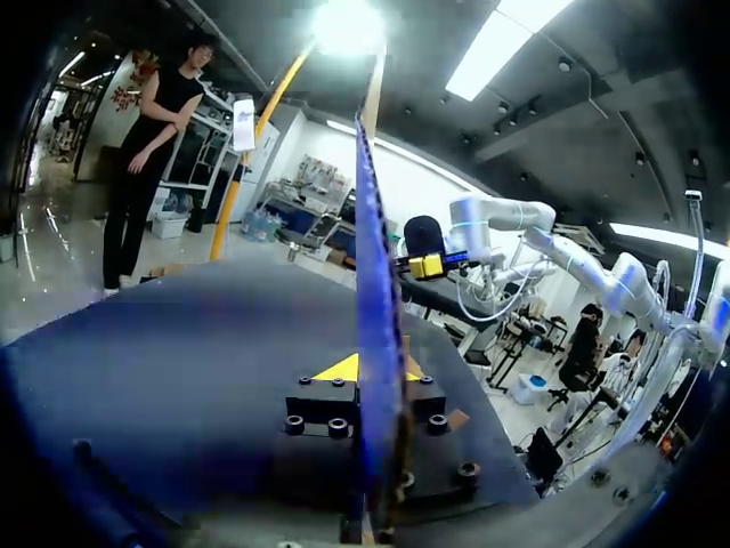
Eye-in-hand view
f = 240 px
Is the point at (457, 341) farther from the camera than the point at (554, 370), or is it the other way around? The point at (554, 370), it's more distant.
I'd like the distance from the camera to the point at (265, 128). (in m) 3.35 m.
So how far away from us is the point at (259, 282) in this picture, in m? Roughly 0.51 m from the viewpoint.
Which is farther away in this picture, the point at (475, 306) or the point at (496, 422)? The point at (475, 306), I'd say.
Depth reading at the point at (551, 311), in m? 5.02 m, roughly.
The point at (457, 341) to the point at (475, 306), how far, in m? roughly 0.76 m
